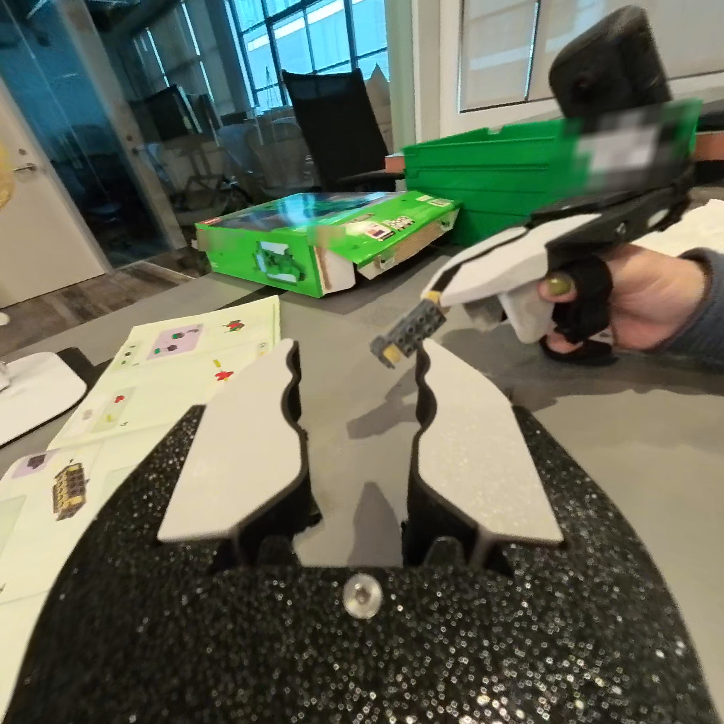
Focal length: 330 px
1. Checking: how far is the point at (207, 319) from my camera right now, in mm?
Roughly 398 mm from the viewpoint.
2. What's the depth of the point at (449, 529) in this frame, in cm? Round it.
Approximately 7 cm.
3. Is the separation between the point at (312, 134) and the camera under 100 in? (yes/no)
yes
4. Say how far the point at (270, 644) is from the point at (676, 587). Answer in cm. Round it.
18 cm
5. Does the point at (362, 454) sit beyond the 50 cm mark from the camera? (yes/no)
no
